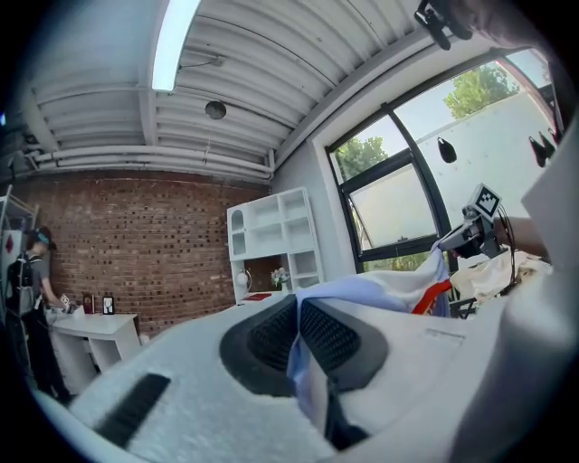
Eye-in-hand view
**Camera-to-point [202, 308] range in m? Round it. Digits only.**
1.3

**Which is at less depth: point [238, 273] or point [398, 158]?**
point [398, 158]

**Out of point [195, 250] and point [270, 185], which is closer in?**
point [195, 250]

**what is distance of point [341, 241] to the camera
Report lengths in m. Round it. Digits only.**
1.3

**What's the range from the camera to point [223, 156] in m? Round it. Digits only.**
1.5

**What's the distance between point [202, 308] and point [195, 250] in m? Round it. Digits only.**
0.7

**what is distance between point [223, 156] and point [341, 241]
Report lengths in m. Round it. Digits only.**
1.7

**In the actual world, point [270, 185] is how far from point [398, 158] in m? Round it. Digits only.**
2.0

